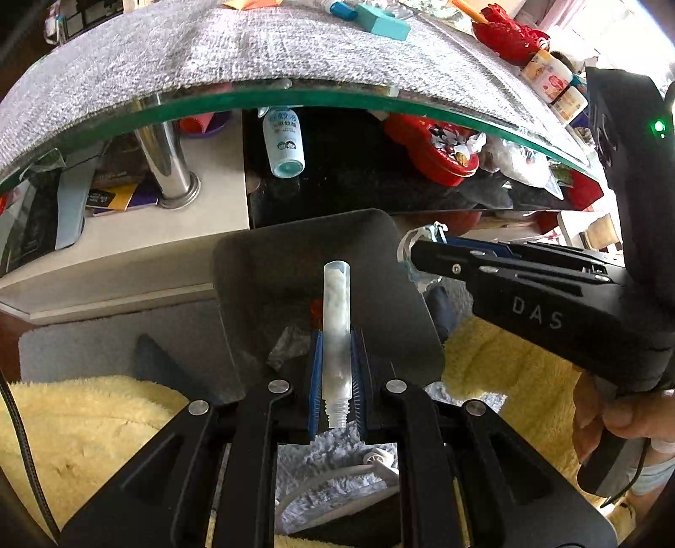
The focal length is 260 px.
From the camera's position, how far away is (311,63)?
0.349ft

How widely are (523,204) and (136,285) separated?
27.14 inches

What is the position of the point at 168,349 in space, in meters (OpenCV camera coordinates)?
(-0.289, 0.133, 0.361)

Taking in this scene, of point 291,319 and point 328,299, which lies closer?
point 328,299

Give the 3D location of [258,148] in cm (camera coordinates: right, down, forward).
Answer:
(-9.8, -15.2, 28.3)

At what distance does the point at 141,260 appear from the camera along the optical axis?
221 millimetres

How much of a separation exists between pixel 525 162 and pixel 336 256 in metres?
0.391

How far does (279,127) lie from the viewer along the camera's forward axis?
0.841ft

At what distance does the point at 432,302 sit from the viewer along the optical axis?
495 mm

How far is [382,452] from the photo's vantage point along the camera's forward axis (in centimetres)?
37.5

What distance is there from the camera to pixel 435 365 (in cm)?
23.7

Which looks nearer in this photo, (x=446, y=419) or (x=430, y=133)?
(x=446, y=419)

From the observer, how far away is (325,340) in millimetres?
122

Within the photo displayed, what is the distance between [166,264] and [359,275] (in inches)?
8.55

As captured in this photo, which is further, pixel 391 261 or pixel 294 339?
pixel 391 261

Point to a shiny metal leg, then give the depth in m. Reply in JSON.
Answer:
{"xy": [168, 165], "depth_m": 0.183}

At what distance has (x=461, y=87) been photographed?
0.148m

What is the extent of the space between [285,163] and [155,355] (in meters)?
0.377
